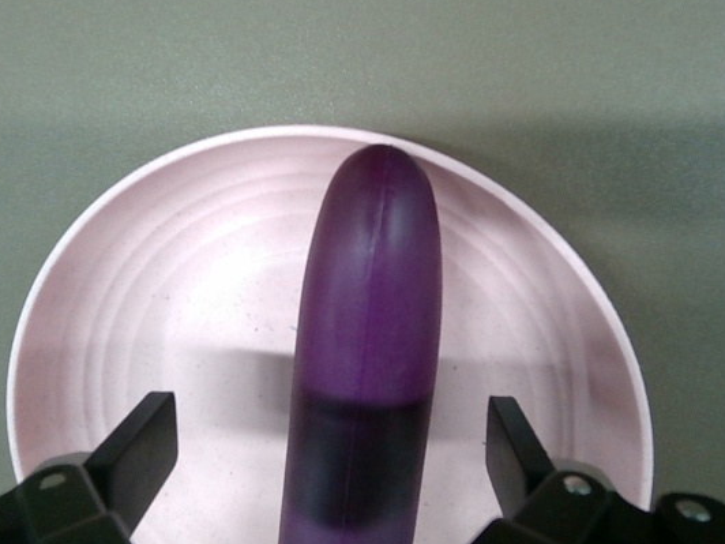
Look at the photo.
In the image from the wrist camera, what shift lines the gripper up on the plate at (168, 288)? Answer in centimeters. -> 5.6cm to the left / 4.0cm up
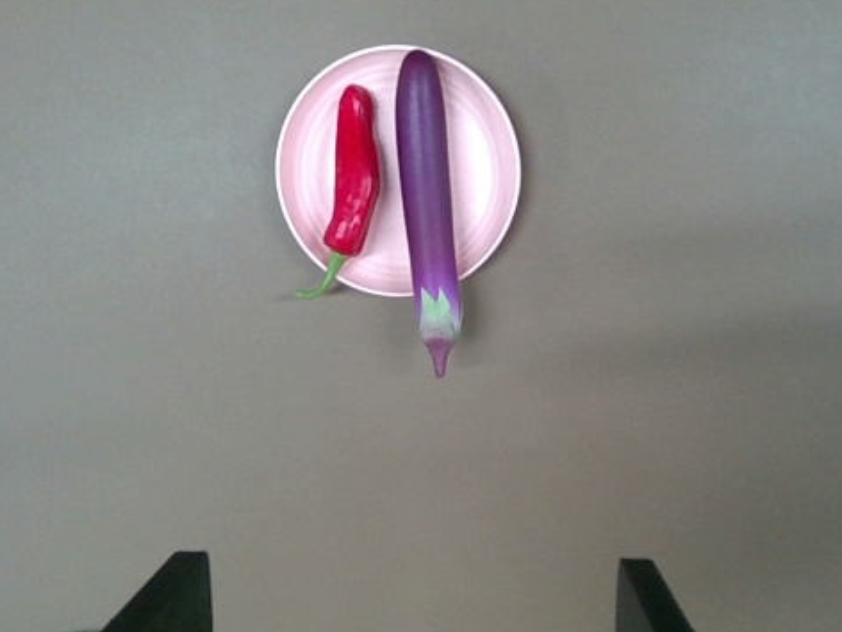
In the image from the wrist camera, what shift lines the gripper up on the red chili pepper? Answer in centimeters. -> 7.0cm to the left / 17.7cm up
